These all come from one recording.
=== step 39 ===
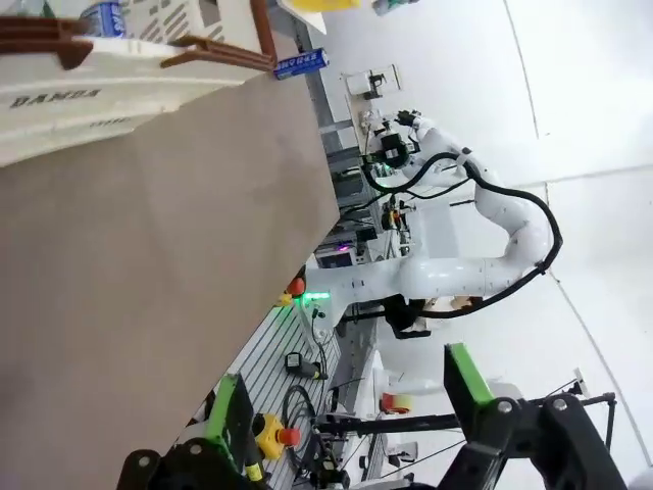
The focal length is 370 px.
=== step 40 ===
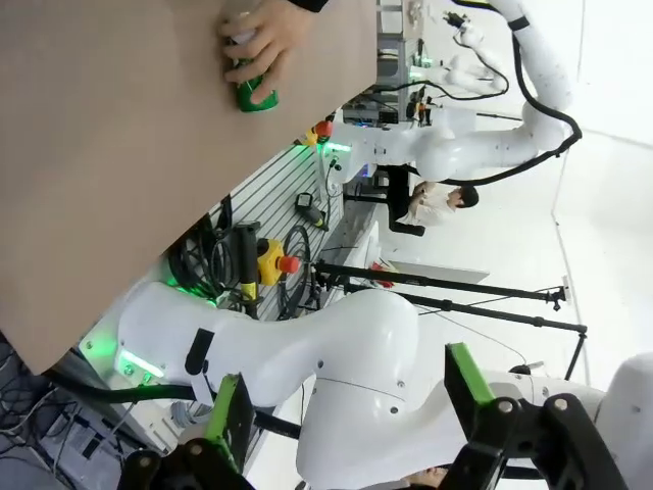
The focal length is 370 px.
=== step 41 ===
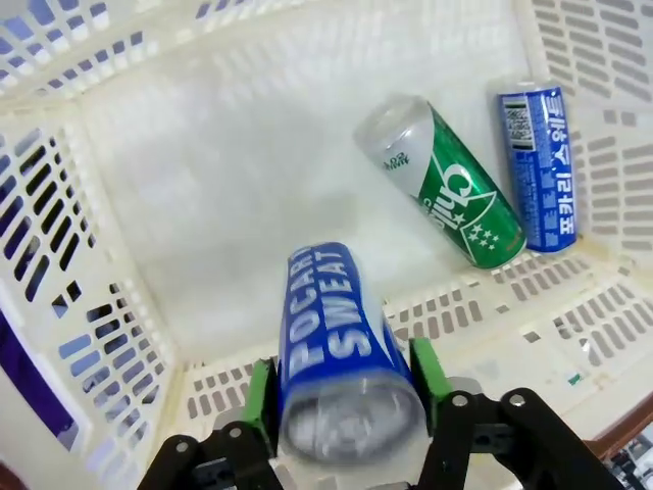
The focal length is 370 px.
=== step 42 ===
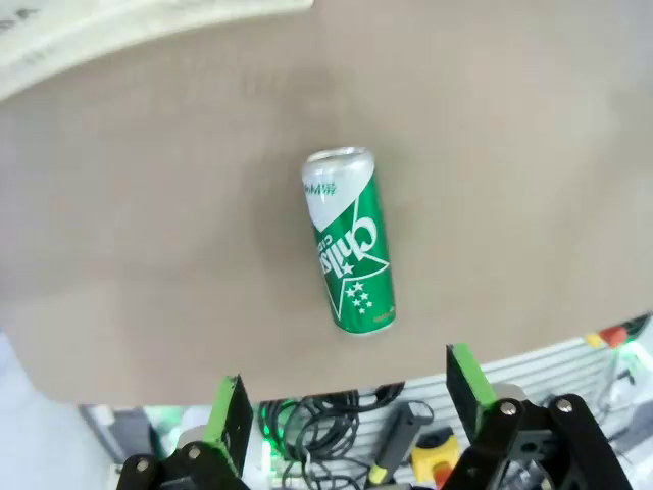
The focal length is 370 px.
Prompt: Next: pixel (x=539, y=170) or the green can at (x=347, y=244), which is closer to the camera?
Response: the green can at (x=347, y=244)

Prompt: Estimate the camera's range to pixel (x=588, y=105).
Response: about 10.5 inches

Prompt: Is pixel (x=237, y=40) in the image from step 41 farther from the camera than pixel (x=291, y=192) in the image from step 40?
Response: no

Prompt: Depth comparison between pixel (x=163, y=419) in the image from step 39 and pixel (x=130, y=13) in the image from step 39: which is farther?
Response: pixel (x=163, y=419) in the image from step 39

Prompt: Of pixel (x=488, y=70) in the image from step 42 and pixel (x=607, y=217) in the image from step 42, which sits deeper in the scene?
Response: pixel (x=607, y=217) in the image from step 42

